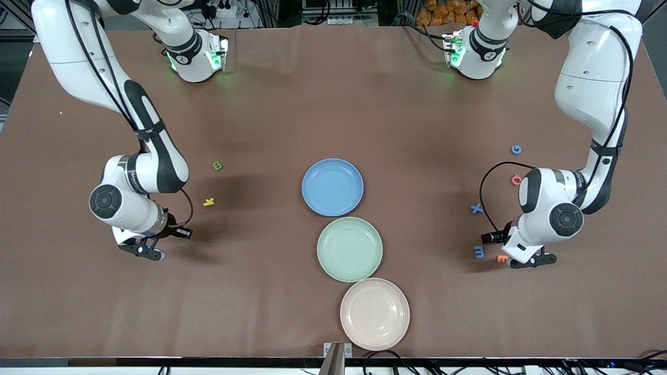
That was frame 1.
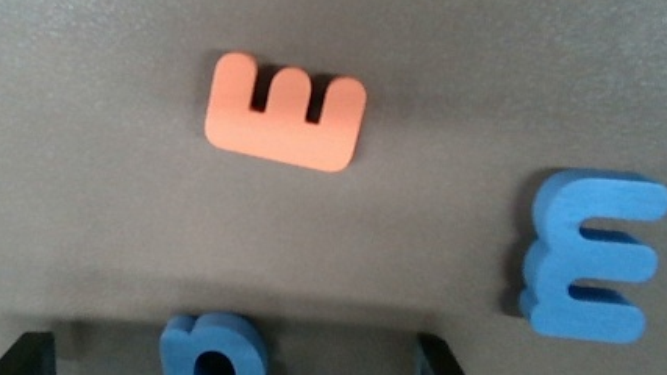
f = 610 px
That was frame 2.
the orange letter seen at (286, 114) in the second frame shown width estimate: 0.020 meters.
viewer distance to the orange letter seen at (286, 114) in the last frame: 0.127 meters.
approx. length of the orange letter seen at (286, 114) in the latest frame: 0.032 meters.
